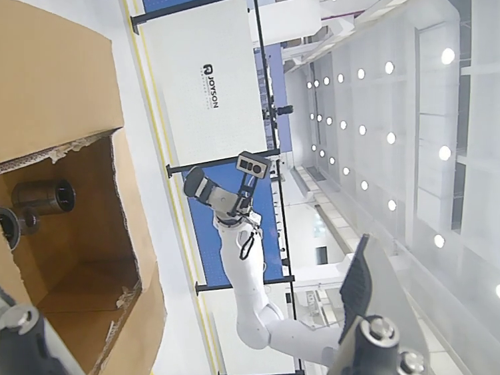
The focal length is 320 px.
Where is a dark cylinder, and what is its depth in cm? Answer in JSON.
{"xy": [44, 195], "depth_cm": 43.1}
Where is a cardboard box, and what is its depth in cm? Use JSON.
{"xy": [32, 80], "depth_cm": 25.7}
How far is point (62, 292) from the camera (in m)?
0.492
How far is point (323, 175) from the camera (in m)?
8.369
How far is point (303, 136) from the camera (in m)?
8.262
